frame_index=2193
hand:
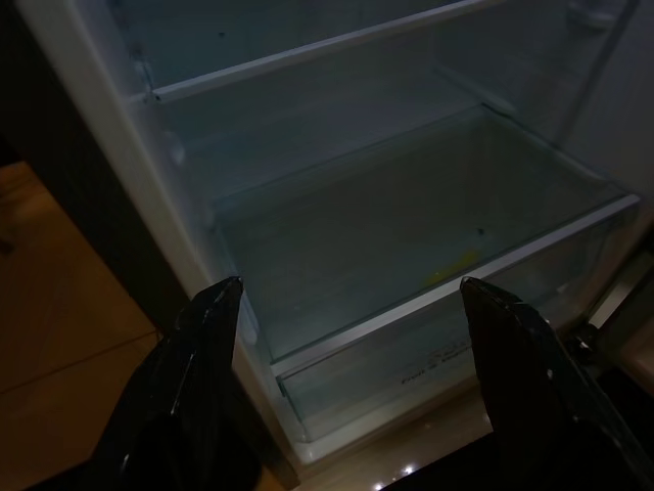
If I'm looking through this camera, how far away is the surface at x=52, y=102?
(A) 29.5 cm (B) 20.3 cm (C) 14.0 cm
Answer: C
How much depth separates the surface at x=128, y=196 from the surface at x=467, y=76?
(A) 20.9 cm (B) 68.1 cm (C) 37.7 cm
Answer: C
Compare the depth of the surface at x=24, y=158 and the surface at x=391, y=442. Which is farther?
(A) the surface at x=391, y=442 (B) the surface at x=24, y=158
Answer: A
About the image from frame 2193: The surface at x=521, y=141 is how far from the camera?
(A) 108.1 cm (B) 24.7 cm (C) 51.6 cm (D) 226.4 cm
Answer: C
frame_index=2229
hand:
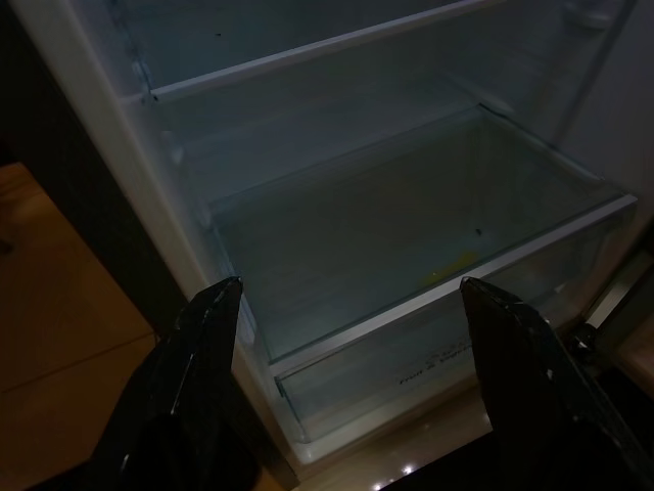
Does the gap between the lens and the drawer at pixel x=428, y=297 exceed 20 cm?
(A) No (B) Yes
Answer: B
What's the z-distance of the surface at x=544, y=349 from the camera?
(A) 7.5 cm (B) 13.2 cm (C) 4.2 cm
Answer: A
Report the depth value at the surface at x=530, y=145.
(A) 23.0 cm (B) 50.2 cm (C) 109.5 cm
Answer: B
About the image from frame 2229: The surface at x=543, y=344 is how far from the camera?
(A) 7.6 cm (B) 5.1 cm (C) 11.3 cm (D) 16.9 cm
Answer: A
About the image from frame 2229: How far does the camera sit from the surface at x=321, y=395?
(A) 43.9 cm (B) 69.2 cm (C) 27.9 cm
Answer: A
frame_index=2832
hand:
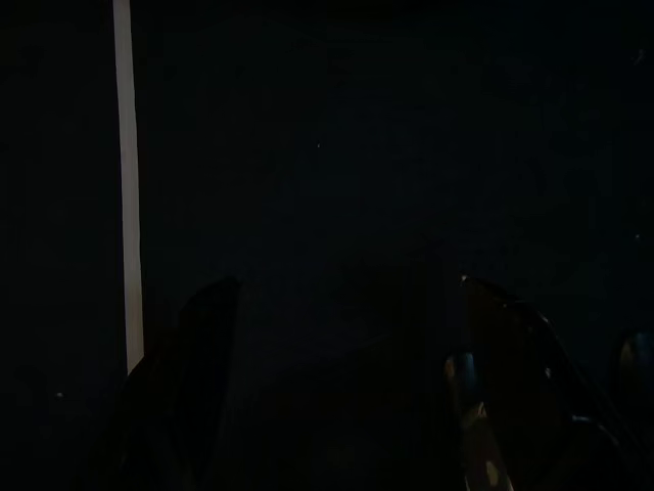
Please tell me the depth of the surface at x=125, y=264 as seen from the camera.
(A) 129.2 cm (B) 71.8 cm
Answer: B
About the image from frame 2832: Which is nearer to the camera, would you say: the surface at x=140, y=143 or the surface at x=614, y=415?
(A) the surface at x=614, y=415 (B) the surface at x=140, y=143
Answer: A
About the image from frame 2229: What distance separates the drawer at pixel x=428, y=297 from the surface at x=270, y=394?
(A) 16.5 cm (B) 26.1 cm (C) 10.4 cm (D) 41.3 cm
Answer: A
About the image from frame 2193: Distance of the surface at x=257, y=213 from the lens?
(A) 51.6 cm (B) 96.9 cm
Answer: A
